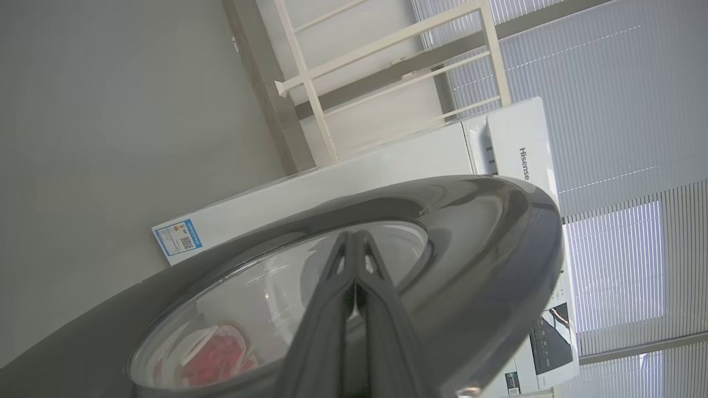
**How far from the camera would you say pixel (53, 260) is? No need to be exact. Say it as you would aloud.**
eighteen inches

